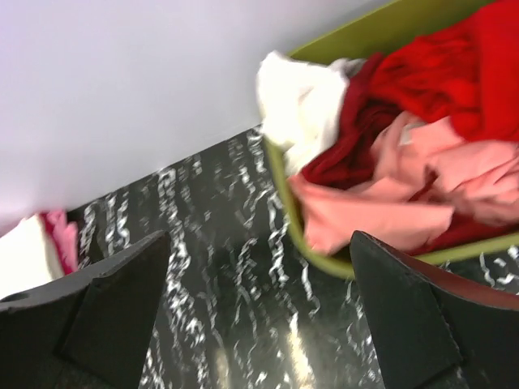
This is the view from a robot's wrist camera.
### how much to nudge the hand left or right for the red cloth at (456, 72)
Right by 18.0 centimetres

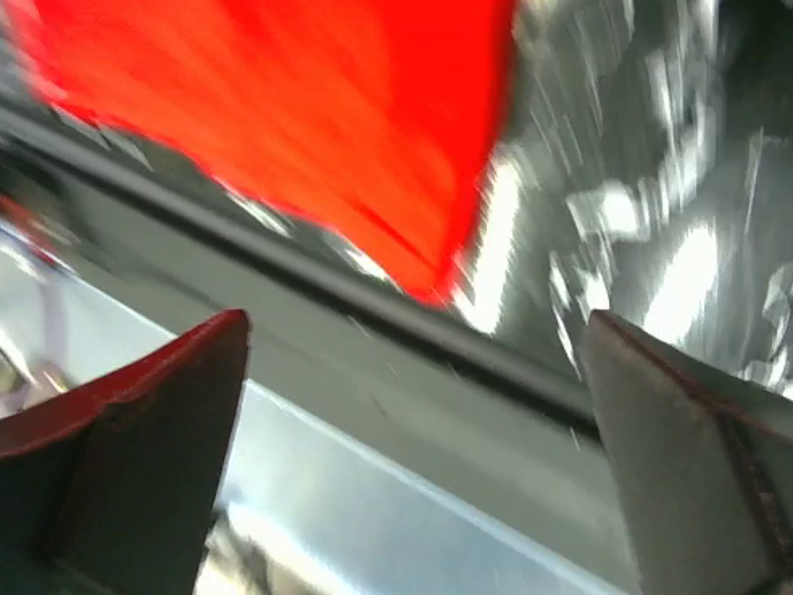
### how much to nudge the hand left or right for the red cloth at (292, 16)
Left by 3.9 centimetres

